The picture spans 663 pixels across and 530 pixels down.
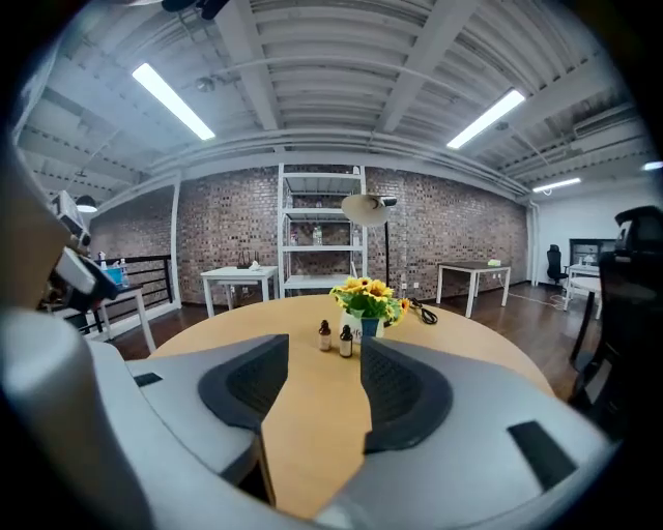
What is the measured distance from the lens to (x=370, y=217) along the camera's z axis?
509 millimetres

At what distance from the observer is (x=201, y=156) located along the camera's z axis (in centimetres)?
187.2

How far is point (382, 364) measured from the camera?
0.071m

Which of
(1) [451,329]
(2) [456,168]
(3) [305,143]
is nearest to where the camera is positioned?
(1) [451,329]

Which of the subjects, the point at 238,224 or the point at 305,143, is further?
the point at 238,224

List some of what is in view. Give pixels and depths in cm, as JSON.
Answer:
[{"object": "brown bottles", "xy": [324, 334], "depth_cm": 36.1}]

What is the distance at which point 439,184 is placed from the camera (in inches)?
97.05

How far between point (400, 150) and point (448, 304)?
2.791m

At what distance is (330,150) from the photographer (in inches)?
90.38

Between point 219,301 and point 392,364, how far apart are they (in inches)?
120.34

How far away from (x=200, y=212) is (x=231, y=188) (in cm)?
71.6

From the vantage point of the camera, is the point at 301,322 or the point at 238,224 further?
the point at 238,224

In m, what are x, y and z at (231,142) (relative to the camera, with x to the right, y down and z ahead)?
(-1.452, -1.753, 1.788)

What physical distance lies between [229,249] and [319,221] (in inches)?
60.63

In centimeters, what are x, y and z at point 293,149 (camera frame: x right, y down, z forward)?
(-58.2, -182.8, 225.8)

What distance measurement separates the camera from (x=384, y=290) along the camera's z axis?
396 millimetres

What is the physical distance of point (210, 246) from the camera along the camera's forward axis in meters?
2.277

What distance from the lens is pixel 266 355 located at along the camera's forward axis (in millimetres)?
71
